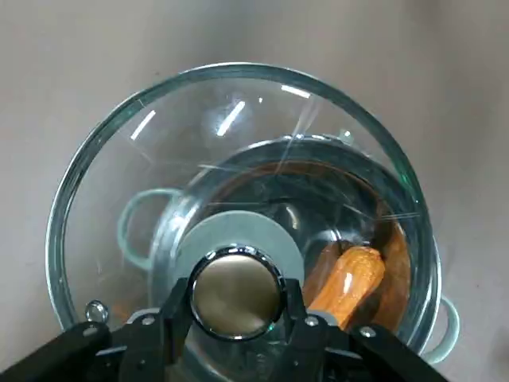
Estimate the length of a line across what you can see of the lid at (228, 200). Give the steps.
Real size: about 21.2 cm
Opposite edges: (59, 189), (427, 213)
Apparent size = sqrt((427 - 59)^2 + (213 - 189)^2) = 369 px
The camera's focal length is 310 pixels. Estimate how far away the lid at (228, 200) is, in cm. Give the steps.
Depth = focal length * real size / apparent size = 310 * 21.2 / 369 = 17.8 cm
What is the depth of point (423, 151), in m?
0.386
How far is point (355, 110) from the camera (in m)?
0.178
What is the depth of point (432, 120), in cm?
38.5
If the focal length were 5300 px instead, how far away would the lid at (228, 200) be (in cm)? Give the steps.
Depth = focal length * real size / apparent size = 5300 * 21.2 / 369 = 304.5 cm
